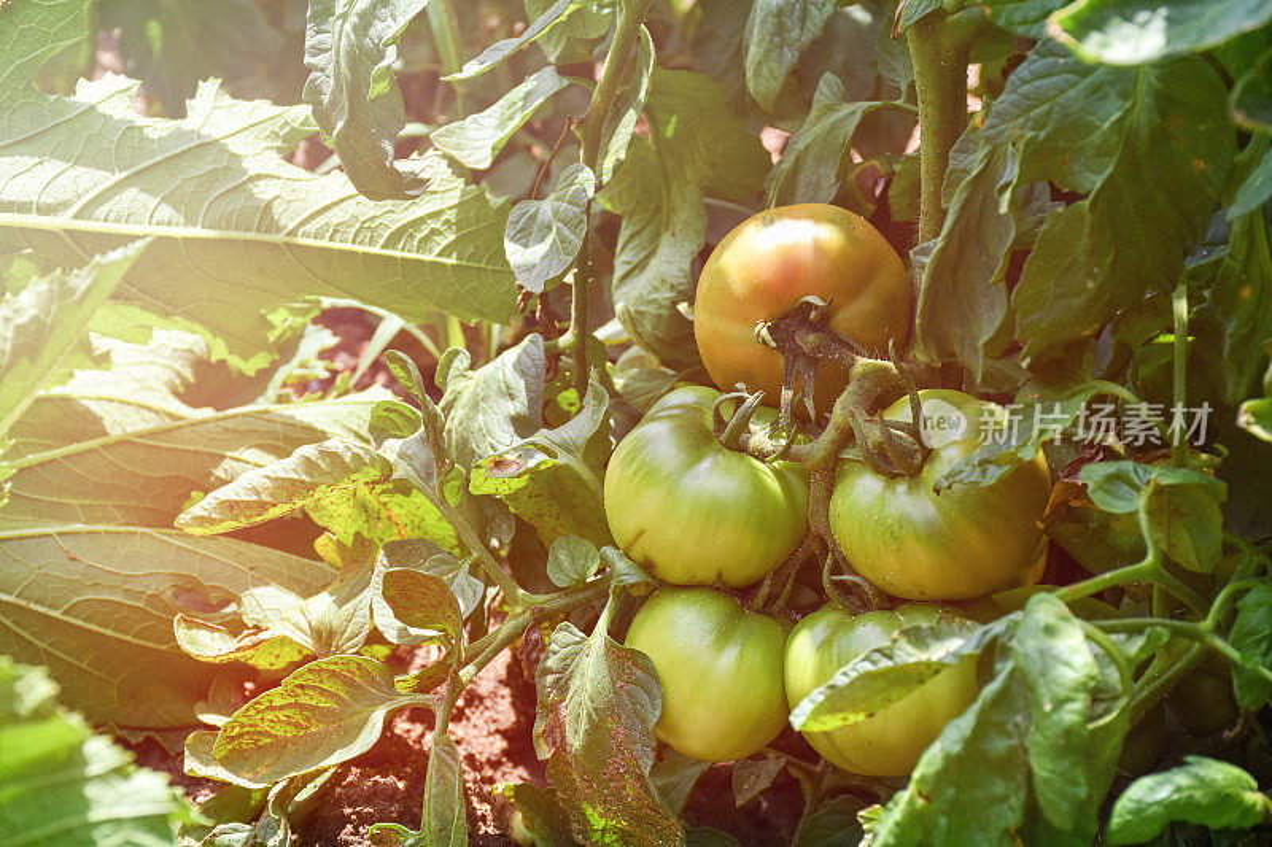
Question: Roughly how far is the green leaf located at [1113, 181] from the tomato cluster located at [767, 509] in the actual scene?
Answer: about 0.150 m

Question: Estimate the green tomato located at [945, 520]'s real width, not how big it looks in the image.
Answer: about 0.070 m

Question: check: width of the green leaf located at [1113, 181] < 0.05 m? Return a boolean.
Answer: false

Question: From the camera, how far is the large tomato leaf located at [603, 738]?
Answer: about 0.496 m

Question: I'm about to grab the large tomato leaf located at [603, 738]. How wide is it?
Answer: about 0.038 m

